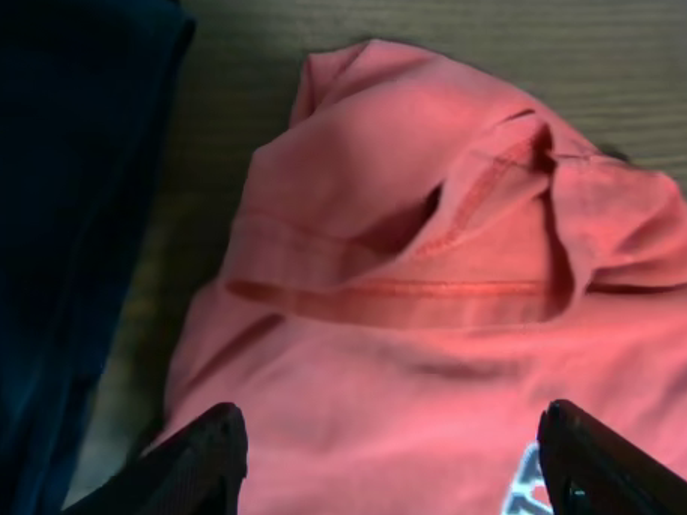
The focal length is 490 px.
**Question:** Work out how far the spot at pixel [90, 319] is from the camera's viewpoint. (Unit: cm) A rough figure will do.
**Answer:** Somewhere near 15 cm.

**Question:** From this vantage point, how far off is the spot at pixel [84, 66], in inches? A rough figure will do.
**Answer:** That's 5 in.

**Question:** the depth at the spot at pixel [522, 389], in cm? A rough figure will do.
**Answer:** Somewhere near 19 cm.

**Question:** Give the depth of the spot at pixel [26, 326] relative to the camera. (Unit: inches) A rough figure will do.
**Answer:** Depth: 5 in.

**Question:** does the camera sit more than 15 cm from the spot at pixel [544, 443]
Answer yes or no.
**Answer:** no

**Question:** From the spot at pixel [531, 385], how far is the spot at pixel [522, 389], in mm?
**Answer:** Straight line: 5 mm.

